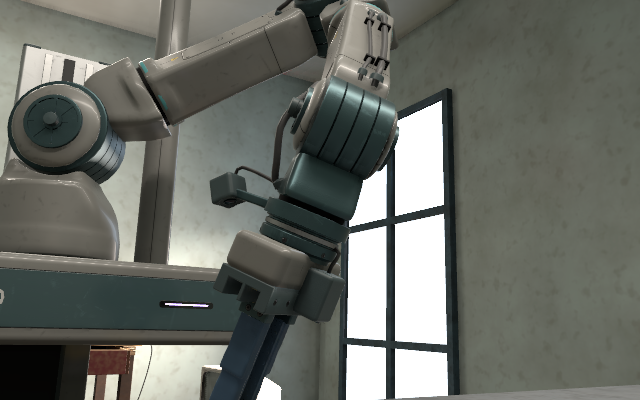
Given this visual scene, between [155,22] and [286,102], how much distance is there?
104.4cm

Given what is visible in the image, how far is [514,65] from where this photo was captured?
102.56 inches

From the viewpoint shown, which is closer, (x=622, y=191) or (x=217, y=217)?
(x=622, y=191)

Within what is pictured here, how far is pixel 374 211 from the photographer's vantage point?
3.402m

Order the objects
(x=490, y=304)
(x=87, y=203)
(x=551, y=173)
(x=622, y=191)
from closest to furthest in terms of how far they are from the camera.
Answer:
(x=87, y=203) → (x=622, y=191) → (x=551, y=173) → (x=490, y=304)

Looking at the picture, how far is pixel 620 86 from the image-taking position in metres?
2.133

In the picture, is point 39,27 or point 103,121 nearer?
point 103,121

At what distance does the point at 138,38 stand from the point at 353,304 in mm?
2148

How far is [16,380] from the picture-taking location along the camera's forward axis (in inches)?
29.69

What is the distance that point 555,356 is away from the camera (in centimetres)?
221.5

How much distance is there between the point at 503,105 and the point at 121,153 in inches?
88.64

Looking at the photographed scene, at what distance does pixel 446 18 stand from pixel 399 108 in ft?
1.885

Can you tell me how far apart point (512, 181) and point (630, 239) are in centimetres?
61.0

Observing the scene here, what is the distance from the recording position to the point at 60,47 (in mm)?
3200

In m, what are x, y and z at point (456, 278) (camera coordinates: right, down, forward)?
(0.679, 0.390, 2.735)

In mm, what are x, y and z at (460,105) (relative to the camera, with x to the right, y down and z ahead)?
(736, -495, 2884)

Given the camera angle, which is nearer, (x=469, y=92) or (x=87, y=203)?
(x=87, y=203)

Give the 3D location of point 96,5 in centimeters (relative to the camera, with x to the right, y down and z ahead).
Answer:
(-128.4, -111.8, 316.1)

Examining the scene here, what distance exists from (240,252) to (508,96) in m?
2.473

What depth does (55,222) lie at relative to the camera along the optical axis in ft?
1.993

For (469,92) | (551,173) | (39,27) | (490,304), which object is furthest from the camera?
(39,27)

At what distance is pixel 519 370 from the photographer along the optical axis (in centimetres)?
235.2

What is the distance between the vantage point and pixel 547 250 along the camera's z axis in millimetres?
2313
